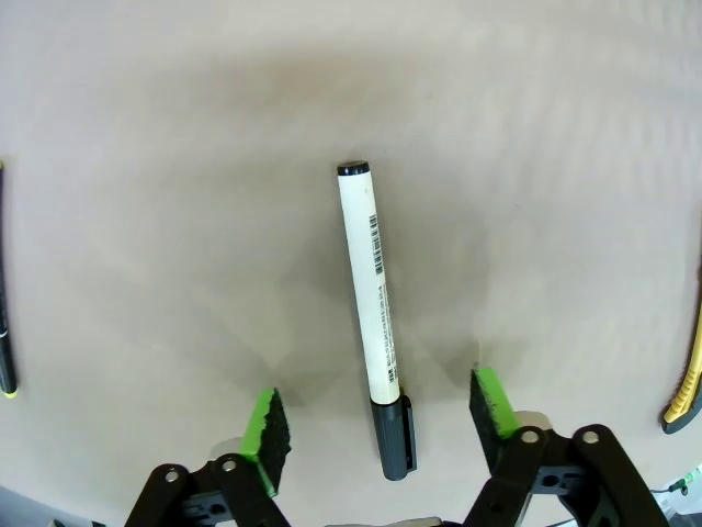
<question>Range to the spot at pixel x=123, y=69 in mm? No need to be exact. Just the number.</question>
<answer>105</answer>
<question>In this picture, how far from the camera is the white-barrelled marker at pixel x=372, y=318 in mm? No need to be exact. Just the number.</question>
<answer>137</answer>
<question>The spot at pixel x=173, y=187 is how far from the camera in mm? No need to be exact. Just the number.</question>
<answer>122</answer>
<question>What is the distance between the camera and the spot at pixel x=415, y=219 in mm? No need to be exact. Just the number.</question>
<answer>127</answer>
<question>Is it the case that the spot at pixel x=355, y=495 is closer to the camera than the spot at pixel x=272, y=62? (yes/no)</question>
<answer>no</answer>
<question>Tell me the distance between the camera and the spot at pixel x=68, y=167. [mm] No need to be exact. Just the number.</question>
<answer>117</answer>
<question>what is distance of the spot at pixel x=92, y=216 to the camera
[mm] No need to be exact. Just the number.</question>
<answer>125</answer>
